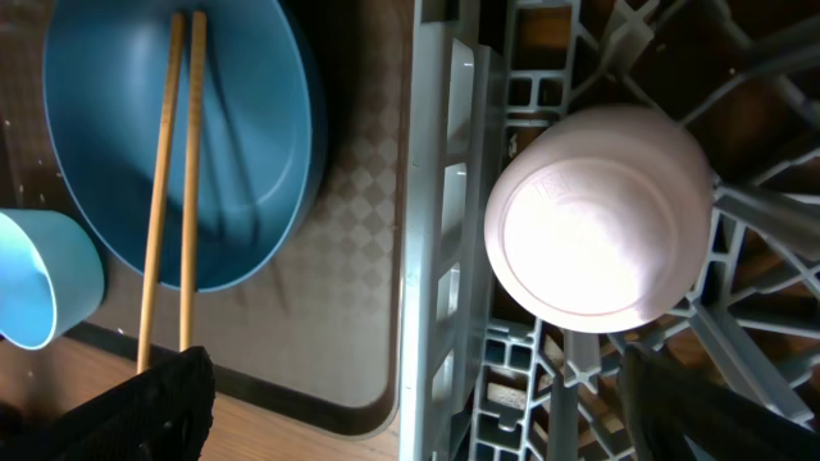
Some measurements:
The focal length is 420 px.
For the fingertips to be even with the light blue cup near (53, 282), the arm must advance 19.1 cm.
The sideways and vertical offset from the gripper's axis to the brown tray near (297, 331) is 7.7 cm to the left and 11.4 cm down.
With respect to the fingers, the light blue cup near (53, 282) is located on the left.
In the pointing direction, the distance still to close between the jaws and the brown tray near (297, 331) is 16.1 cm.
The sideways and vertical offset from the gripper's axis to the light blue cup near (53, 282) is 26.7 cm to the left and 9.4 cm down.
